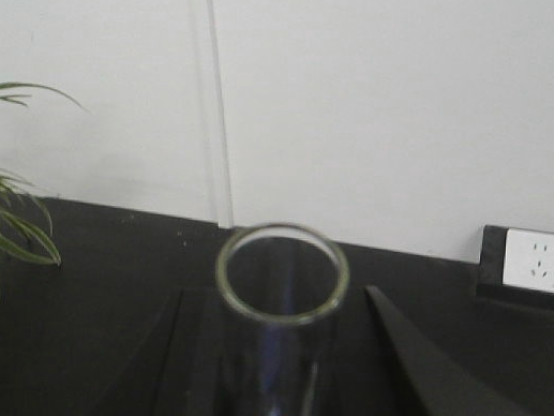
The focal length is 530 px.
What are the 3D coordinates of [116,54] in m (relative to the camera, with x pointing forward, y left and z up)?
(0.901, 0.276, 0.265)

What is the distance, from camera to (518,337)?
0.669 meters

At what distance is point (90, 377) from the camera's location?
64.1 cm

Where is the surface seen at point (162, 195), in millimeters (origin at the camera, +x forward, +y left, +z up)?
(1002, 217, 24)

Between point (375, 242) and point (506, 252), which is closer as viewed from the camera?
point (506, 252)

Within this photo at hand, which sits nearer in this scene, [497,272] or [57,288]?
[497,272]

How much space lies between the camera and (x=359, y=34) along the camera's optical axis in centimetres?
73.4

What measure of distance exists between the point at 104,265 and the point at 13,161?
42.2 cm

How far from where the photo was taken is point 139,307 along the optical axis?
2.499 ft

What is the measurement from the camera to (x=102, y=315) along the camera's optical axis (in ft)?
2.454

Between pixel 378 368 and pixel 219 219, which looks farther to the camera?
pixel 219 219

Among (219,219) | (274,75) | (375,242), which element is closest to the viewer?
(274,75)

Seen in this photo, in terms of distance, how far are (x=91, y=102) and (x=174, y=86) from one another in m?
0.188

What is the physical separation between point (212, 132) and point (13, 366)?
451mm

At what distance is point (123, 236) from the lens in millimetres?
950

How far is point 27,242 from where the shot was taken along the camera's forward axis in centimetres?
93.8

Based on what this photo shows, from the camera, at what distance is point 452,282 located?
0.777 metres

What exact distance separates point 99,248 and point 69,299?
0.145m

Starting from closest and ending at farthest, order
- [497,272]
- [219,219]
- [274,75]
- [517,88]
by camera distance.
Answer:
1. [517,88]
2. [497,272]
3. [274,75]
4. [219,219]

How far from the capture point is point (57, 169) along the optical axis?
107.9cm

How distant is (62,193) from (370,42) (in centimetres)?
71.5

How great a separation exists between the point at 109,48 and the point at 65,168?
29.2 centimetres

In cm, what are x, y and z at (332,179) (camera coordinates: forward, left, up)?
(85.1, -9.0, 4.6)
